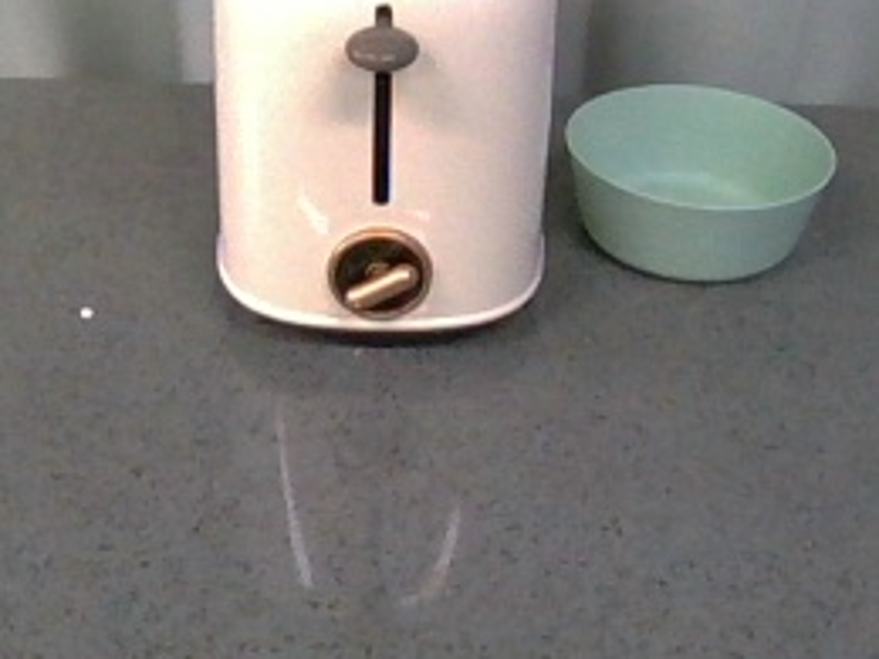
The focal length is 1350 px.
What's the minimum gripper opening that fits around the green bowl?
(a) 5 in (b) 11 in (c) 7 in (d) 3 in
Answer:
a
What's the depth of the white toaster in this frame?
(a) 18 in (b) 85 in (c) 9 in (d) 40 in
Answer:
a
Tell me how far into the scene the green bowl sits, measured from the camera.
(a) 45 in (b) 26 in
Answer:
b
